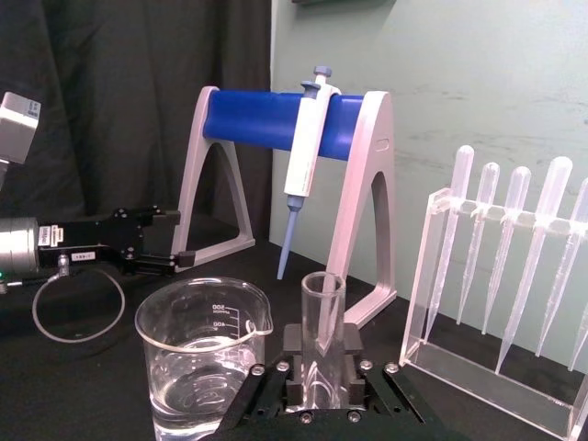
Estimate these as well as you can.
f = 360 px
which one closer to camera, the spot at pixel (501, 263) or the spot at pixel (263, 98)? the spot at pixel (501, 263)
The spot at pixel (364, 123) — depth? ~14.2 inches
Which is nearest the camera out of the spot at pixel (565, 323) and the spot at pixel (525, 186)? the spot at pixel (525, 186)
Distance of the spot at pixel (98, 307) from the lens? ~18.3 inches
Determine whether the spot at pixel (332, 39) is located at a distance greater than 10 inches from the camera. (Y/N) Y
